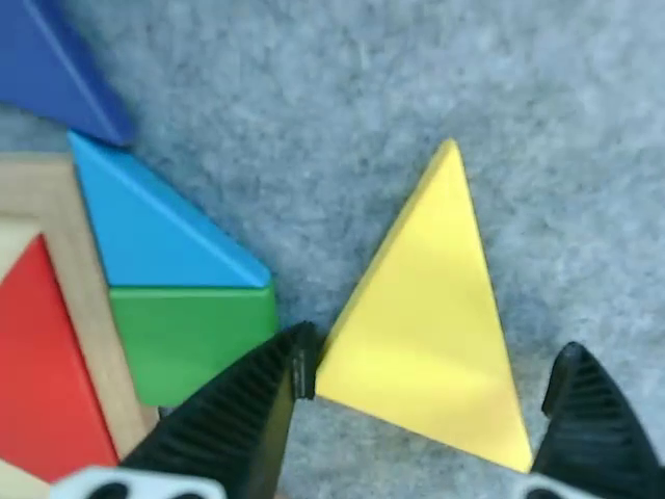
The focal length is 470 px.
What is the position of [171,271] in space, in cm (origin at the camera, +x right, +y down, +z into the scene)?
(-3.7, 0.5, 10.0)

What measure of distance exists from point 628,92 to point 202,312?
9.7cm

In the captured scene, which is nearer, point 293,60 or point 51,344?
point 293,60

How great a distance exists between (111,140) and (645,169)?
0.105 meters

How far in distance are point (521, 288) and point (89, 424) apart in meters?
0.113

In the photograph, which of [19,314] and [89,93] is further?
[19,314]

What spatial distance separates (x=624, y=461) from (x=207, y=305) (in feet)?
0.275

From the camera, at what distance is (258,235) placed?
0.106 metres

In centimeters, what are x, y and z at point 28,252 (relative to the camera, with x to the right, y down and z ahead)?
(-6.6, 0.0, 9.8)

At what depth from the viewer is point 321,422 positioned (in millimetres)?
132

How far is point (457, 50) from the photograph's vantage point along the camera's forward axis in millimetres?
87

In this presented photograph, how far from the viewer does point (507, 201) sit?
101 millimetres

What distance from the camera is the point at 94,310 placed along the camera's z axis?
105 millimetres

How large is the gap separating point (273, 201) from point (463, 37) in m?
0.049

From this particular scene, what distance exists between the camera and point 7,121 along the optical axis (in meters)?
0.095

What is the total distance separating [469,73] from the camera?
89 mm

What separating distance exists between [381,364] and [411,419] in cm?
1.8

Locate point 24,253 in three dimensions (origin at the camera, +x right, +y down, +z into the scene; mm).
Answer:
(-67, 1, 98)

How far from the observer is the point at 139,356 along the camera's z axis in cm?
11.1

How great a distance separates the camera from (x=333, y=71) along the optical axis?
0.089 metres

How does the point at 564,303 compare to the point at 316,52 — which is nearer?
the point at 316,52
